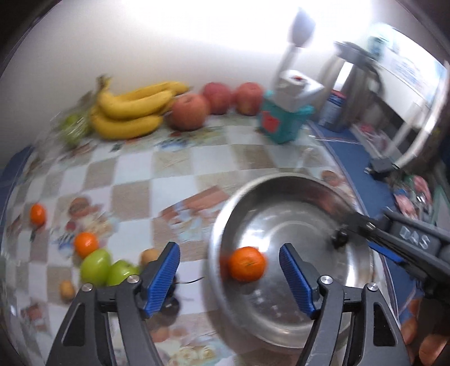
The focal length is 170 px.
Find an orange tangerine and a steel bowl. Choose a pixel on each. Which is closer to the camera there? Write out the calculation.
Orange tangerine: pixel (247, 264), depth ≈ 16.4 cm
Steel bowl: pixel (281, 183), depth ≈ 23.2 cm
Depths: 16.4 < 23.2
Closer: orange tangerine
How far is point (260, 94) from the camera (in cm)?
32.4
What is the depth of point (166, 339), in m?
0.13
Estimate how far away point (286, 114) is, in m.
0.26
